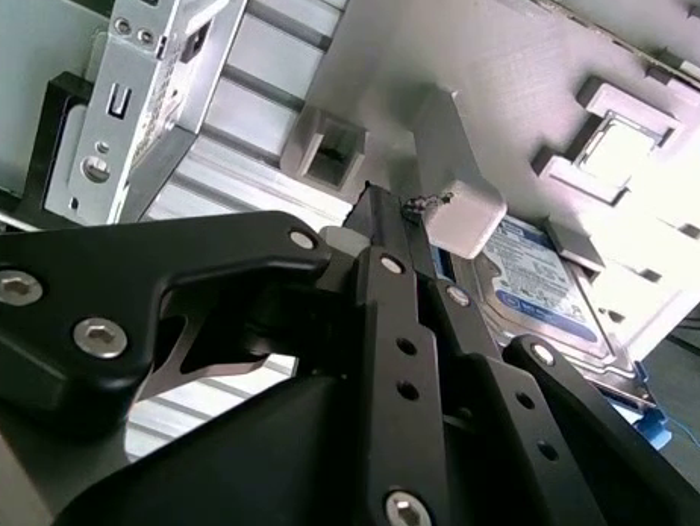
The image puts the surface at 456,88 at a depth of 34.6 centimeters.
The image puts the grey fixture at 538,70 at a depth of 33.9 centimeters.
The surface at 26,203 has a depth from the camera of 20.9 centimeters.
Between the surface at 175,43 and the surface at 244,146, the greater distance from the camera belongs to the surface at 244,146.
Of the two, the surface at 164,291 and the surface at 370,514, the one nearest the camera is the surface at 370,514.
